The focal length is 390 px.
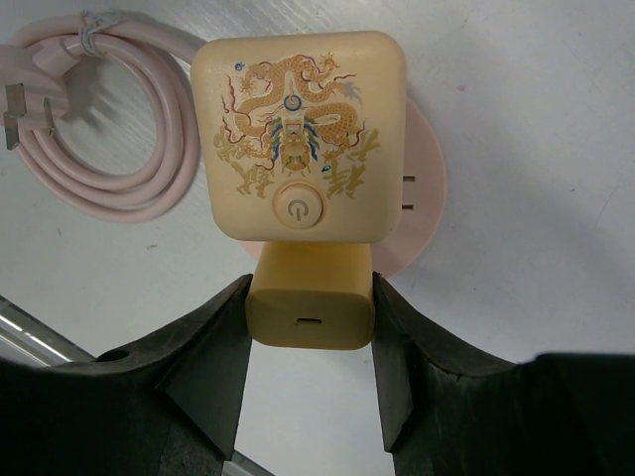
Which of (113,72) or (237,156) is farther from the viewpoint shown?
(113,72)

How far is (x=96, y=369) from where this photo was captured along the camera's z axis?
2.40 inches

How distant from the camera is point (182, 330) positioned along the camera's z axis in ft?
0.298

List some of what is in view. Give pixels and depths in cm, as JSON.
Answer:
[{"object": "small yellow charger plug", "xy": [309, 317], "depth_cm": 12.6}]

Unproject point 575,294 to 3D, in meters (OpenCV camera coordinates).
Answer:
(0.135, 0.031, 0.207)

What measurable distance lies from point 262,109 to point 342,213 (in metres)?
0.035

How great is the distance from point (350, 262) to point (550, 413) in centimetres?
10.0

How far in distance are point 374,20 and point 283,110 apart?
0.094 metres

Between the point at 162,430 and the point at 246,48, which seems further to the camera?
the point at 246,48

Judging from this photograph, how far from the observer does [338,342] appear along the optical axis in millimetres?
132

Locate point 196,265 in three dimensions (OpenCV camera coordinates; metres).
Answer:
(-0.076, 0.017, 0.229)

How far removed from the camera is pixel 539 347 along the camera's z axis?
224mm

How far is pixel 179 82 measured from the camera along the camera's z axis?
7.18 inches

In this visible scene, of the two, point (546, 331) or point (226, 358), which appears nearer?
point (226, 358)

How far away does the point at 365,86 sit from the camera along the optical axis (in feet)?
0.312

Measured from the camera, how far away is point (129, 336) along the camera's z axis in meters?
0.261

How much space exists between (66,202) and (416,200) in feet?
0.629

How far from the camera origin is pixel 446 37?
16.4 centimetres
